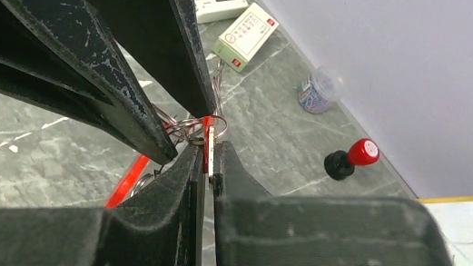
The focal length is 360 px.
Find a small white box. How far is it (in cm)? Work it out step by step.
Location: (249, 33)
Edge pixels: (232, 25), (259, 48)
Size in the image = √((259 - 232)² + (48 - 25)²) = 35 px
Physical size ≈ 5.3 cm
Distance = focal length × physical size / size in the image = 360 × 5.3 / 35 = 54.5 cm
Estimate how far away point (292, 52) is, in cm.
61.9
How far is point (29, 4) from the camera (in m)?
0.079
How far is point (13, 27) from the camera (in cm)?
11.3
